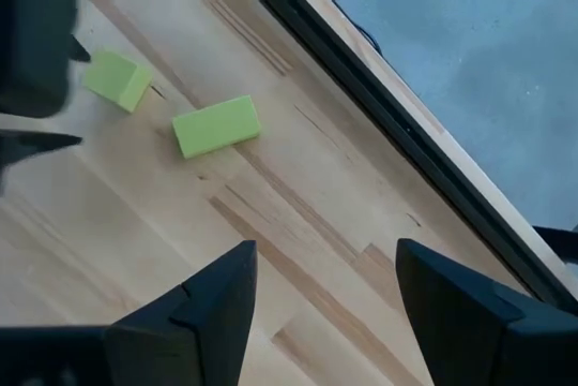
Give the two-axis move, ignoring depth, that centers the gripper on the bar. Move 7.1 centimeters to the left and 1.2 centimeters up.
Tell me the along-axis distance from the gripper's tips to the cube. 14.9 centimeters or so.
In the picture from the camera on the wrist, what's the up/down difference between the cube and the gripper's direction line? Just 4.7 centimeters up.
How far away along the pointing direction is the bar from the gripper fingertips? It's 16.1 centimeters.
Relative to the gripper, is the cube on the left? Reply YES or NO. YES
